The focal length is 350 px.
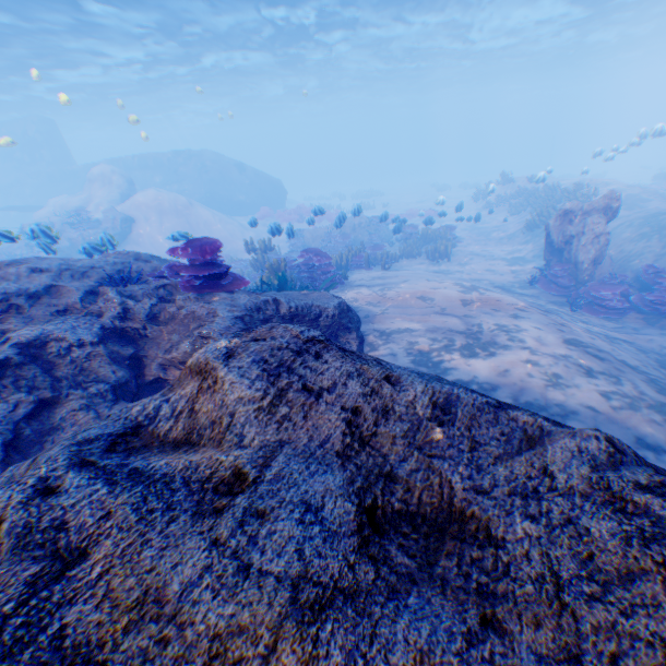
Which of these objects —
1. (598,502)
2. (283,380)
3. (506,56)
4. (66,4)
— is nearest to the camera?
(598,502)

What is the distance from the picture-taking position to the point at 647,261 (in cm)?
1043

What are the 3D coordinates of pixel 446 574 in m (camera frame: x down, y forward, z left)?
(0.91, 1.32, -0.43)

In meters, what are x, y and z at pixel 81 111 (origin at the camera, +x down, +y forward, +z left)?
(-26.33, 41.90, 29.94)

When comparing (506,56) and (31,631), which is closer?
(31,631)

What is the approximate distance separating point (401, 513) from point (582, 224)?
473 inches

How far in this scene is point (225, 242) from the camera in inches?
860

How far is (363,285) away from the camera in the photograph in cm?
993

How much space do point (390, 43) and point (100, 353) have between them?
115ft

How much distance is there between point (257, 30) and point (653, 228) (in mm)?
25336

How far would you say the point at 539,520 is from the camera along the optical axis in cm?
136

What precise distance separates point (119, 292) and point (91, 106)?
161ft

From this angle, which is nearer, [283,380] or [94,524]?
[94,524]

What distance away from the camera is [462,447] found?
1715mm

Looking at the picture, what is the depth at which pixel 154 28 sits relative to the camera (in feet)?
69.0

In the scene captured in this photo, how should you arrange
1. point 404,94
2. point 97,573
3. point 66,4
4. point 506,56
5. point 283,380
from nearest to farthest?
point 97,573, point 283,380, point 66,4, point 506,56, point 404,94

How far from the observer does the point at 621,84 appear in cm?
7242

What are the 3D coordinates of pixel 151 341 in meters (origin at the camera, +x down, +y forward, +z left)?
(0.11, 4.61, 2.38)

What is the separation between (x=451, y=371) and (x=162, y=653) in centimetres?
487

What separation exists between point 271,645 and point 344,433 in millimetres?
832

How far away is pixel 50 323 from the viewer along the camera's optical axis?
4140mm

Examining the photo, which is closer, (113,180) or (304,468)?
(304,468)

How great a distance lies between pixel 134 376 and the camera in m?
4.33
